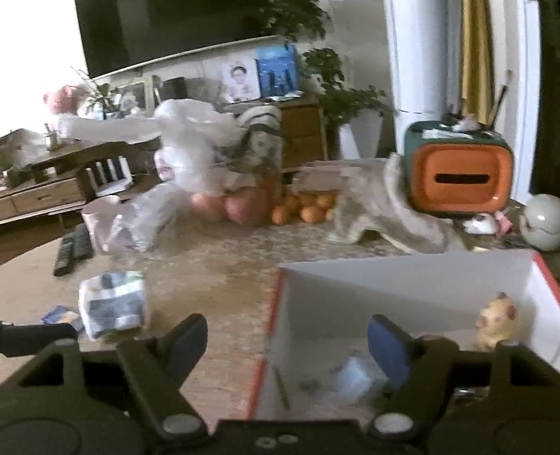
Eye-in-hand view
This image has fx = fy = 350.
What's the additional depth of the orange-and-green holder at x=461, y=173 compared with the round ceramic pot at x=546, y=221?
0.112 meters
How much is the distance from the surface at x=378, y=251 to the round ceramic pot at x=546, y=221?
0.271 meters
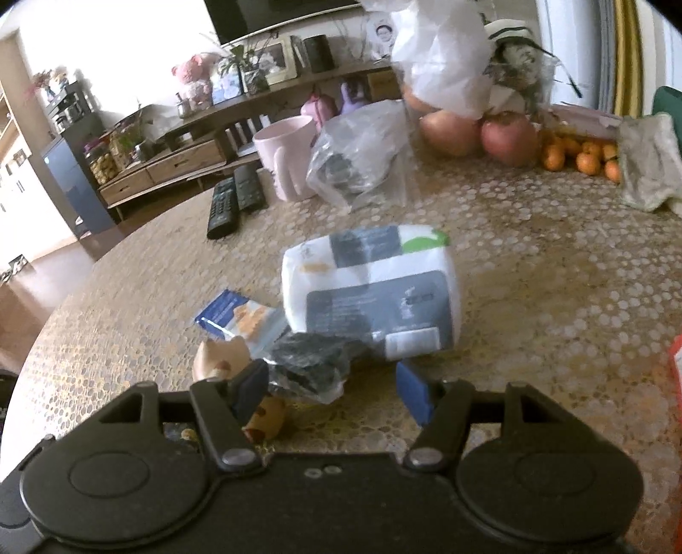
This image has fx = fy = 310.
How much is the distance from the surface at x=510, y=240 to the pink mug at x=286, y=154?
0.258 meters
